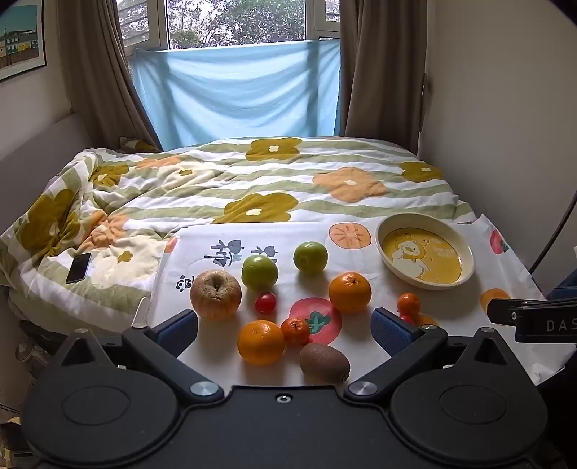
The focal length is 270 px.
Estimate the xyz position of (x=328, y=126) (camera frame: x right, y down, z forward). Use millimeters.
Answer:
(285, -811, 1622)

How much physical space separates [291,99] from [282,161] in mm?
633

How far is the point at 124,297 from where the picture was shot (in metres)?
0.614

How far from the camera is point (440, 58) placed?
38.76 inches

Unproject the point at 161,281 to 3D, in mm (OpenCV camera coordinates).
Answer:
(-206, 53, 414)

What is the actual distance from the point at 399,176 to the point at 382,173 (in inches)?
2.94

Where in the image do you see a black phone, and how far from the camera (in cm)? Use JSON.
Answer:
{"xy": [78, 267], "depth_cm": 69.2}

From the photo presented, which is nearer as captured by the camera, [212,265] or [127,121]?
[212,265]

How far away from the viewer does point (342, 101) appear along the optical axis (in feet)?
4.644

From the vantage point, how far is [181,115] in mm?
1475

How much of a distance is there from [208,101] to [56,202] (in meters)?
1.111

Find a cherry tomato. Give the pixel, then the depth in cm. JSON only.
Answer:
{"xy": [266, 302], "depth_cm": 36.8}

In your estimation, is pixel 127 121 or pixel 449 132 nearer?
pixel 449 132

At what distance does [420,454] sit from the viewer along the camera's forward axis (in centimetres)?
3.7

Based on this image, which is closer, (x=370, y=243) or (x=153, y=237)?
(x=370, y=243)

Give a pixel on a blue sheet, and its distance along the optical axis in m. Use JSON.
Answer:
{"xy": [238, 90], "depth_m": 1.423}

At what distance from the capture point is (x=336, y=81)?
1422mm

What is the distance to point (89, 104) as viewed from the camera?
118.3 cm

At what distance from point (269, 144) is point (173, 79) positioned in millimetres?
804

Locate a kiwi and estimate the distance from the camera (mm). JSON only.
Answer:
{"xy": [325, 362], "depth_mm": 284}

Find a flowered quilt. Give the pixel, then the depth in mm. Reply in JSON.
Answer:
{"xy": [252, 180], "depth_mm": 1052}

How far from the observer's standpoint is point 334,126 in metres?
1.627

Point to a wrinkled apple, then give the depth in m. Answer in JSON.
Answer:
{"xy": [215, 295], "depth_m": 0.332}
